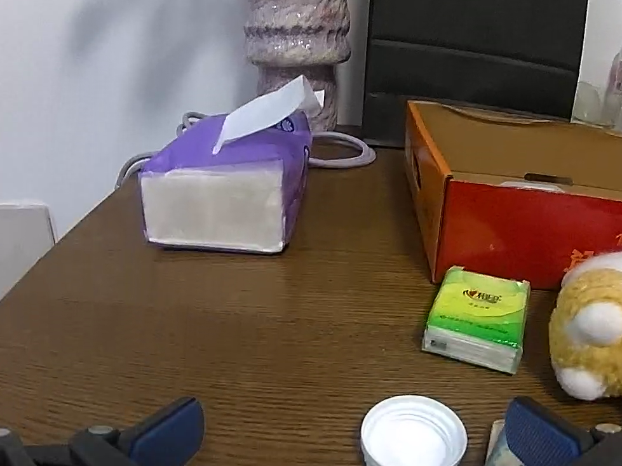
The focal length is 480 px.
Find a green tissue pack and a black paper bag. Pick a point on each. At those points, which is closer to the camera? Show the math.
Green tissue pack: pixel (476, 325), depth ≈ 23.1 cm
Black paper bag: pixel (480, 11), depth ≈ 46.6 cm
Comparison: 23.1 < 46.6
Closer: green tissue pack
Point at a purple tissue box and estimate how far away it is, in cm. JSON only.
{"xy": [229, 195], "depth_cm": 29.2}
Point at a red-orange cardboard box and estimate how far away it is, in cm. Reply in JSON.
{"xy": [613, 239], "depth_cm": 27.1}
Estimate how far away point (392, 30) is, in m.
0.48
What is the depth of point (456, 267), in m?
0.28
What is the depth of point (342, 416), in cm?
20.4
